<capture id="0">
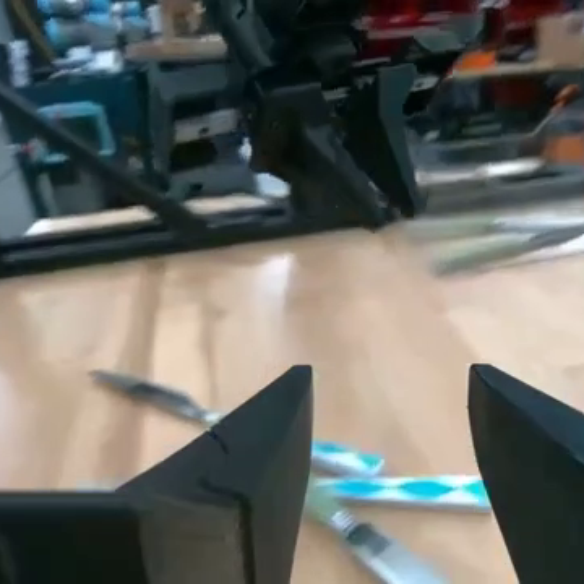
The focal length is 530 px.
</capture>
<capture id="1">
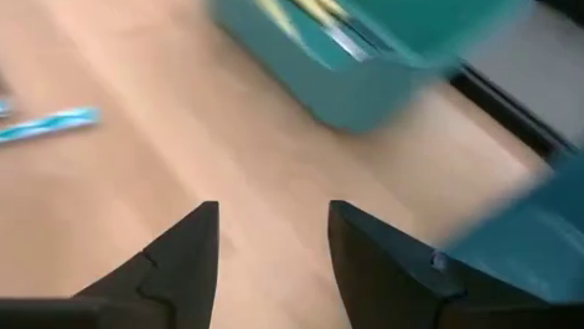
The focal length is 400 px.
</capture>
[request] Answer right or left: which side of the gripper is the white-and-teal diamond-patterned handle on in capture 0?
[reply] right
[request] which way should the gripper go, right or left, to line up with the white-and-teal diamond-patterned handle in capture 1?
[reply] left
